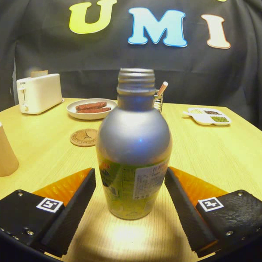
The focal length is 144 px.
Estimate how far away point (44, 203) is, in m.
0.062
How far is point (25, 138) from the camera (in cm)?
32.5
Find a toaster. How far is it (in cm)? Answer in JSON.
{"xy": [39, 93], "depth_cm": 48.3}
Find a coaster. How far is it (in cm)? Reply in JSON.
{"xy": [83, 137], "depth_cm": 33.6}
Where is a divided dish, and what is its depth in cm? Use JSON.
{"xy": [208, 117], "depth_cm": 44.7}
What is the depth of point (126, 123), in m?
0.095
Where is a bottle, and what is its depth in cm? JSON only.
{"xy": [133, 156], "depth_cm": 8.9}
